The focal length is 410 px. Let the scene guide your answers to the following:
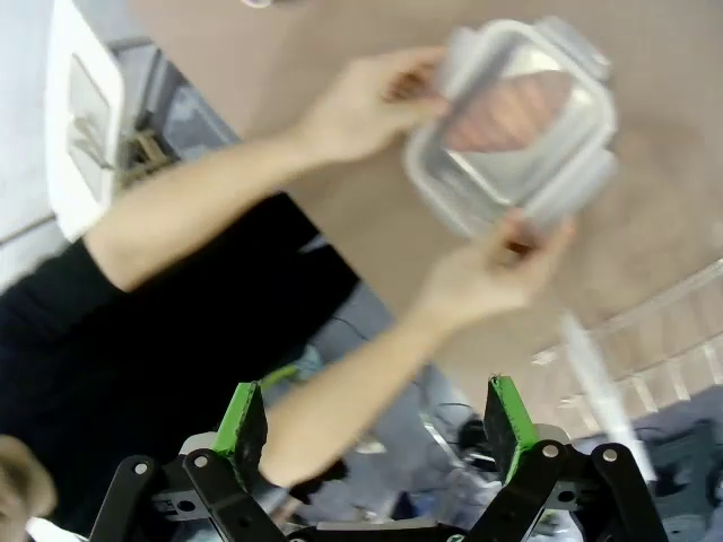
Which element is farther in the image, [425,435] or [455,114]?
[425,435]

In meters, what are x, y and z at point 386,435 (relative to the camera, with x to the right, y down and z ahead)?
(0.161, 1.032, 2.447)

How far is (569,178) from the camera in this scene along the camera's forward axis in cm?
32.2

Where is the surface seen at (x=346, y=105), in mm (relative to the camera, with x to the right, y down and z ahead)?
(-13, -143, 334)

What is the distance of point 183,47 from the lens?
582 millimetres

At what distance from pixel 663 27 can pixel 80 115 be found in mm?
1257

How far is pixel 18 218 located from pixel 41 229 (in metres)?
0.223

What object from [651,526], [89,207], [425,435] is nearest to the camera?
[651,526]

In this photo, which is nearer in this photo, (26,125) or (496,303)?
(496,303)

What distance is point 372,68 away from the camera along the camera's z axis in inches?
12.79

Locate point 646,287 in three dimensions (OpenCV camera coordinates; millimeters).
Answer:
(310, 17, 371)

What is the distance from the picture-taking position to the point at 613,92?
307mm

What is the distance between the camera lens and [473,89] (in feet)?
1.152

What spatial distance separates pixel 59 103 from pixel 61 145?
0.155m

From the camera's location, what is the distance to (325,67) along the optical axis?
1.530 feet

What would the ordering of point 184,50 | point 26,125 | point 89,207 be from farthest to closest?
point 26,125 → point 89,207 → point 184,50

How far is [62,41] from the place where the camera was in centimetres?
80.8

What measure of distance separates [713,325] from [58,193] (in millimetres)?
1847

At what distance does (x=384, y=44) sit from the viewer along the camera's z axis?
16.24 inches

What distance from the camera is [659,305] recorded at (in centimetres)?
36.9

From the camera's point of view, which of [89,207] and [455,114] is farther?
[89,207]

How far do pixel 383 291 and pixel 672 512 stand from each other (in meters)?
1.633

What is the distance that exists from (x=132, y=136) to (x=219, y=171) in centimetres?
199.6
